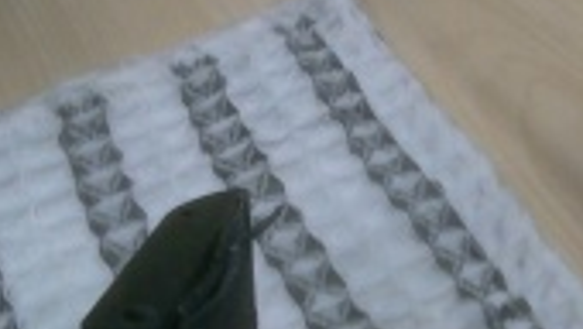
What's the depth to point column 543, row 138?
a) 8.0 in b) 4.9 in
a
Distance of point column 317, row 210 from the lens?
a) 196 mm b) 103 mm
a
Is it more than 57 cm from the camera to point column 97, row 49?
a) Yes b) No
b
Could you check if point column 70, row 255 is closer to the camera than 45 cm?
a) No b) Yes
b
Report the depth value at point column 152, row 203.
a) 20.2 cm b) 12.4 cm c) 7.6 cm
a
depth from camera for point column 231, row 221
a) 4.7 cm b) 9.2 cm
b
